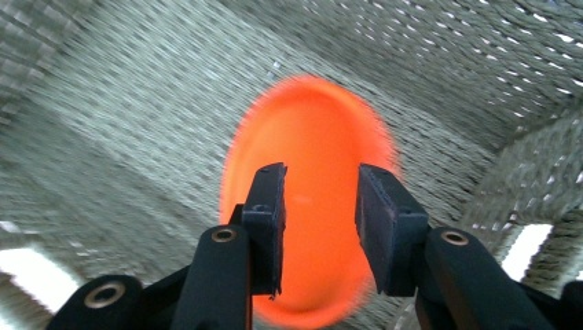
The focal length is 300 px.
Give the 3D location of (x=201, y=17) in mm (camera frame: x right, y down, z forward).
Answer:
(-82, -135, 272)

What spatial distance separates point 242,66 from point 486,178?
0.703ft

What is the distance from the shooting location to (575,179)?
0.452ft

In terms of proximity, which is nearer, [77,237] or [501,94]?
[501,94]

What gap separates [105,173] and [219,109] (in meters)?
0.116

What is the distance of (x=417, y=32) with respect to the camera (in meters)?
0.203

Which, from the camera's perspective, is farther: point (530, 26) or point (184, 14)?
point (184, 14)

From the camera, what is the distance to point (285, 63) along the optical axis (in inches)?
10.11

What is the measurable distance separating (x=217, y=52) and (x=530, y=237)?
0.839 feet

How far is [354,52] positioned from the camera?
0.824ft

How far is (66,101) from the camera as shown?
0.275m

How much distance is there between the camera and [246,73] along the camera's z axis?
0.260 meters

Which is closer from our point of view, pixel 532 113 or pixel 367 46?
pixel 532 113

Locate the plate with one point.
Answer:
(310,153)

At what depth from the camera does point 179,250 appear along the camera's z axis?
0.804 ft

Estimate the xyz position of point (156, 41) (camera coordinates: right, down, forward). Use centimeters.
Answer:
(-12.4, -11.3, 27.3)

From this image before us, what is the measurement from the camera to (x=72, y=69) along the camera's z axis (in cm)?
27.8
